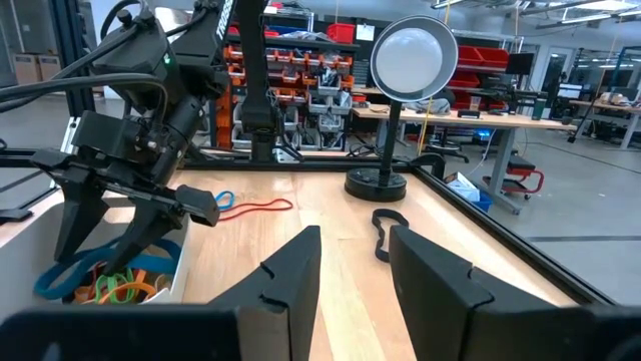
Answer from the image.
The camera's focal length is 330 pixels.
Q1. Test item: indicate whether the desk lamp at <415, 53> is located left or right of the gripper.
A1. right

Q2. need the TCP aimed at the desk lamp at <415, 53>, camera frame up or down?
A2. up

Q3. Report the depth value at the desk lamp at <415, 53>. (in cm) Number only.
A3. 46.7

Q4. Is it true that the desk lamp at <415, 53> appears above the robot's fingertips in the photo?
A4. yes

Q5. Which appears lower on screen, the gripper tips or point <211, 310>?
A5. point <211, 310>

